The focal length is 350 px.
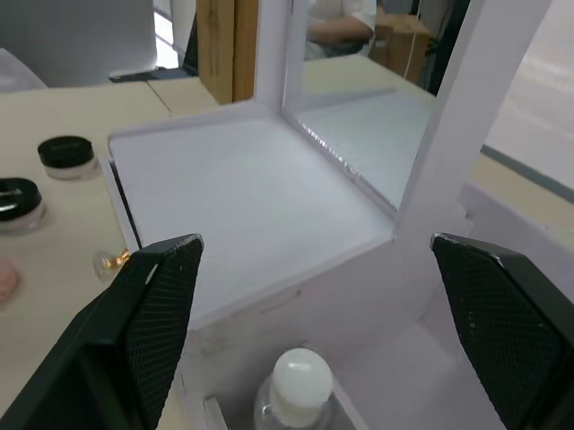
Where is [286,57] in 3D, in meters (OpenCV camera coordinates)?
(0.000, -0.111, 0.256)

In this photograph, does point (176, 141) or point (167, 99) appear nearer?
point (176, 141)

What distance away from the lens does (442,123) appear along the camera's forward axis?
13.3 cm

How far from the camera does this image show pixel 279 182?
214 millimetres

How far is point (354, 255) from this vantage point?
0.165 metres

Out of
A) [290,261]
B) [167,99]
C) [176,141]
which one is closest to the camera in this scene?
[290,261]

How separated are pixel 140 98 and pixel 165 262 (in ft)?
1.856

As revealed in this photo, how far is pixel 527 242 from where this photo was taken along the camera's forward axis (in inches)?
7.19

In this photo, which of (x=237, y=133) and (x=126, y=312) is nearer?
(x=126, y=312)

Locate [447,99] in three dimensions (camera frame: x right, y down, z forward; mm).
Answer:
(59, -40, 127)

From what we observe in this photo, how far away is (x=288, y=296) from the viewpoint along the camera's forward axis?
6.01 inches

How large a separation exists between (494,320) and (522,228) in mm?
138

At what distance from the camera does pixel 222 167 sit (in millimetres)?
221

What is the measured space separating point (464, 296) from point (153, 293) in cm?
7.3

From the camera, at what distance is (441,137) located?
0.451 ft

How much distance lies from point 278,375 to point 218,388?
5.2 cm

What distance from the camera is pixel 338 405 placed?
6.26 inches

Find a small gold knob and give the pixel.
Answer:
(110, 262)
